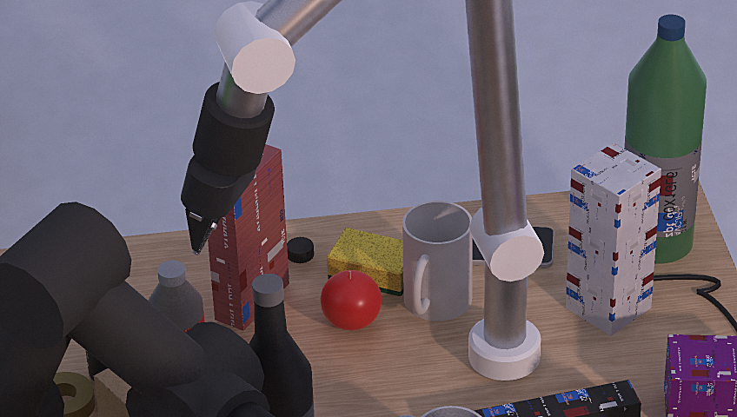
Query: depth from camera for the box seen at x=612, y=238
Answer in centimeters.
Result: 241 cm
Query: What's the range from the camera to the mug seen at x=437, y=261? Answer in centimeters.
Result: 247 cm
Query: If I drew a straight line from the mug seen at x=437, y=261 to the cap seen at x=300, y=249, how long would it be? Answer in centimeters.
Result: 21 cm
Query: How far apart, point to point, are the box seen at x=612, y=238 and the surface at x=495, y=244? Answer in centimeters.
Result: 16 cm
Query: I need to know: is the surface at x=495, y=244 over 570 cm from the camera? True or false?
Result: false
